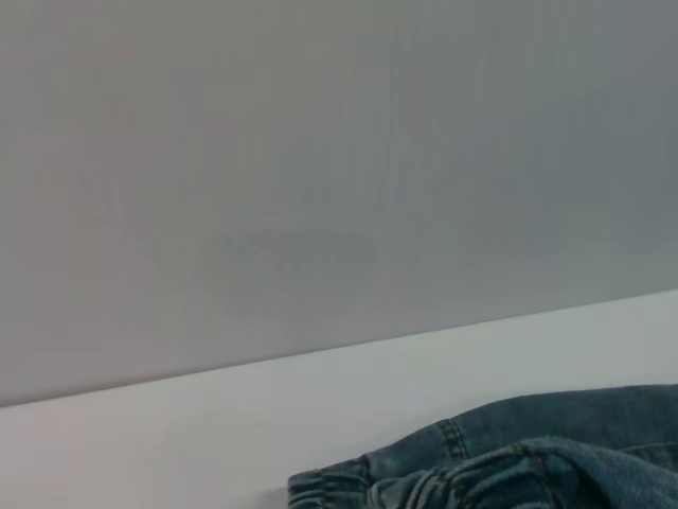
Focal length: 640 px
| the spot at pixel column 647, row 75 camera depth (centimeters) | 35.1 |
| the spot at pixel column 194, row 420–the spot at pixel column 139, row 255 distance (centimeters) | 10.4 |
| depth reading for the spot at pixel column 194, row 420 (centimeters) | 37.9 |
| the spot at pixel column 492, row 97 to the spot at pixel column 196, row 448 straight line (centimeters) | 25.0 |
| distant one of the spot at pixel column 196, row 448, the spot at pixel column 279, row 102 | spot at pixel column 196, row 448 |
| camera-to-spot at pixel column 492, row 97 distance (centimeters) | 33.9 |
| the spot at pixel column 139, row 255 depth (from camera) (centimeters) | 35.0 |
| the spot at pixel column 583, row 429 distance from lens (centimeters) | 36.0 |
